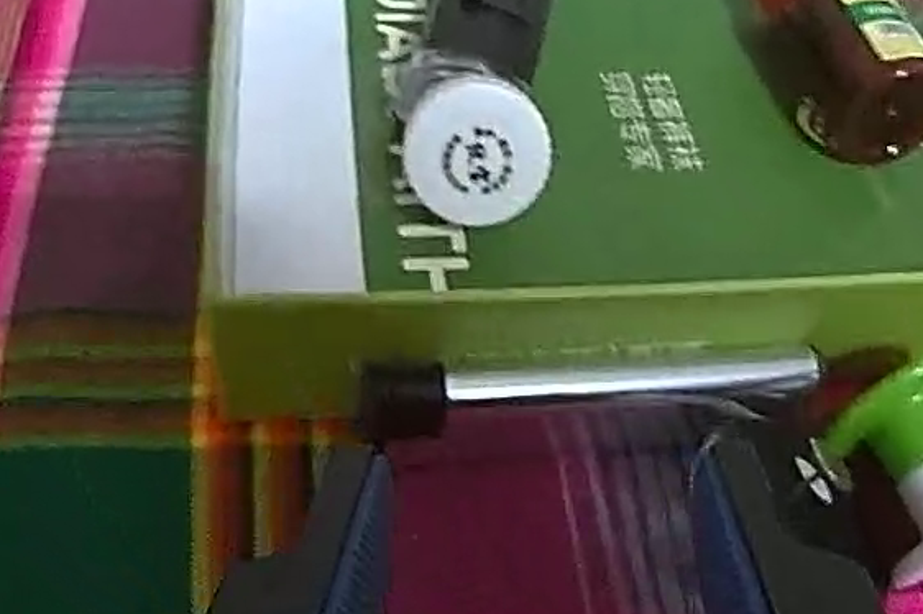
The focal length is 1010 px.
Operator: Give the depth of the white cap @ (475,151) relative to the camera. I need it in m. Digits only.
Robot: 0.18
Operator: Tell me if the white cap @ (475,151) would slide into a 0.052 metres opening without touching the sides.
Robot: Yes.
